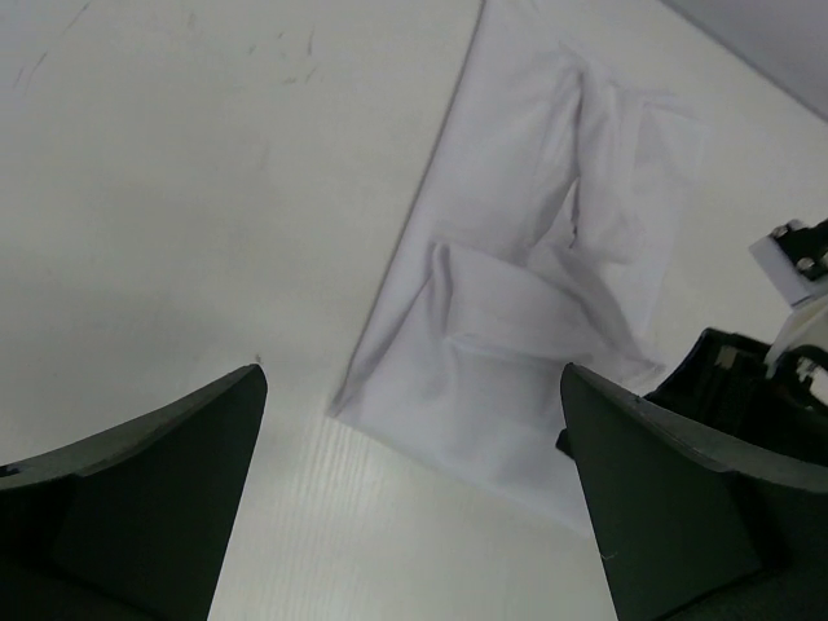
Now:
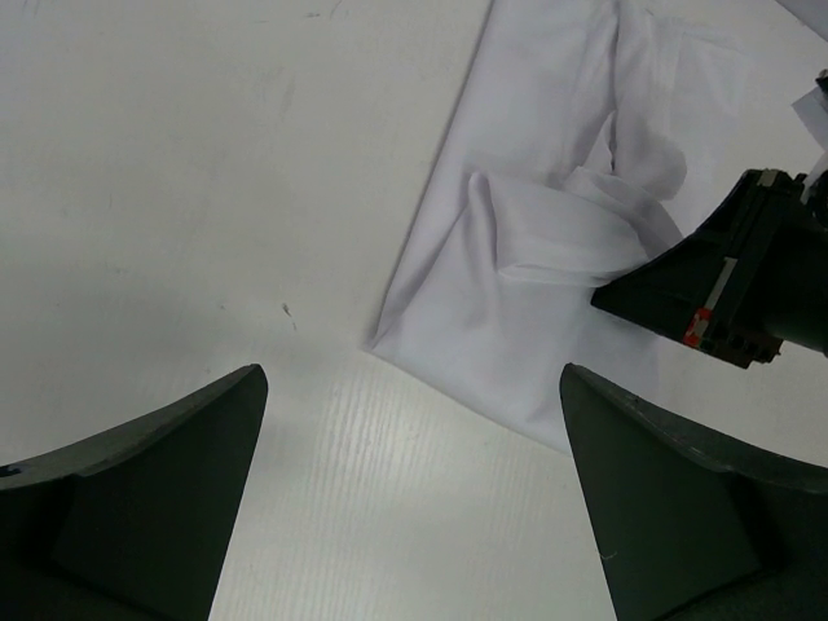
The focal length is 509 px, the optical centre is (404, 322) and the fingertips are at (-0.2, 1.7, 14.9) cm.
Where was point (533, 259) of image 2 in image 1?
[485, 330]
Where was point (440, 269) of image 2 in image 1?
[403, 337]
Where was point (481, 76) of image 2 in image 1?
[449, 149]
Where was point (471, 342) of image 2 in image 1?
[430, 408]
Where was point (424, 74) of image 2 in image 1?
[395, 146]
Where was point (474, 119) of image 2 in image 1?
[440, 191]
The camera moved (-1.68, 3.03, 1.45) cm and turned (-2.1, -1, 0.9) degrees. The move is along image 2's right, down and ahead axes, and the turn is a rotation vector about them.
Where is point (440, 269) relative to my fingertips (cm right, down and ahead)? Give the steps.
Match in image 1: (403, 337)
Lens distortion: small
With the camera's turn undone = (403, 337) rotated by (2.1, 1, -0.9) degrees = (412, 318)
Shift in y = 318 − 269 = 49 px
Pixels from centre = 318 − 322 = -4 px
Depth = (focal length × move down − pixels from centre × move ahead) / shift = (509 × 3.03 − (-4) × 1.45) / 49 = (1542.27 − (-5.8)) / 49 = 1548.07 / 49 = 31.6 cm
Right of the camera = (x − centre x) × depth / focal length = (440 − 404) × 31.6 / 509 = 2.2 cm
Down from the camera = (y − centre y) × depth / focal length = (269 − 322) × 31.6 / 509 = -3.3 cm
From the fingertips = (right, down, depth) − fingertips = (2.2, -3.3, 31.6) − (-0.2, 1.7, 14.9) = (2.4, -5.0, 16.7) cm
Between the fingers? no
